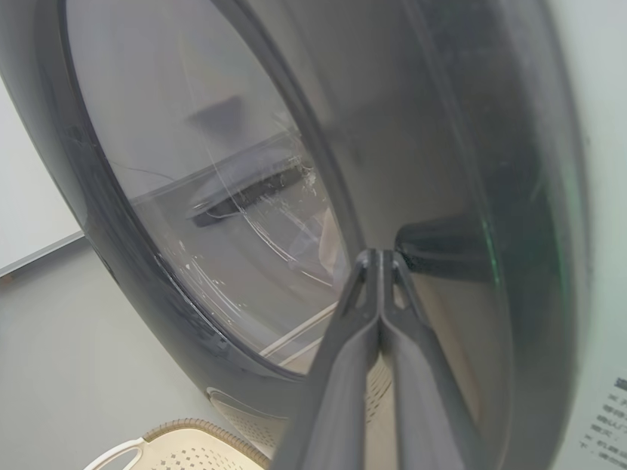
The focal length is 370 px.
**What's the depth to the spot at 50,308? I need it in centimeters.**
91.2 centimeters, roughly.

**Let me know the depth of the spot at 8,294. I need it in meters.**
Close to 0.965 meters.

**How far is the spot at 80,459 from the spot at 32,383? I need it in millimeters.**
Somewhere around 243 millimeters.

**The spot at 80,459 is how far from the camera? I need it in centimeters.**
Somewhere near 62.2 centimeters.

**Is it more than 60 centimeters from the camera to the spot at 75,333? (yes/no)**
yes

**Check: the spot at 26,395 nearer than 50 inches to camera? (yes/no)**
yes

